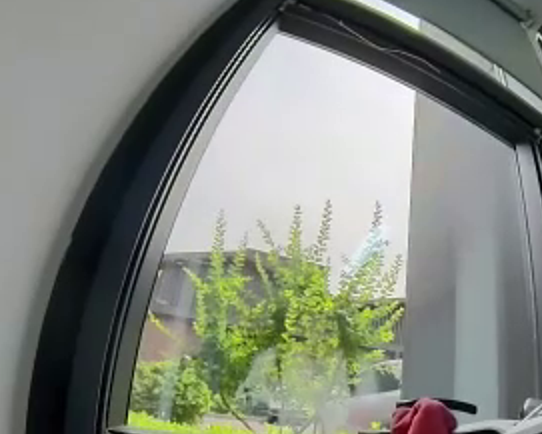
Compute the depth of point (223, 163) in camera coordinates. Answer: 49.1 cm
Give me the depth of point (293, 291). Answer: 41.0 cm
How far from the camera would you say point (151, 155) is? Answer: 36.2 cm
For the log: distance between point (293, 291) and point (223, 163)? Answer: 21.6 cm
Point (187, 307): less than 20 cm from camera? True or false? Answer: false
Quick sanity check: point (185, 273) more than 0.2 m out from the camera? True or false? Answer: true
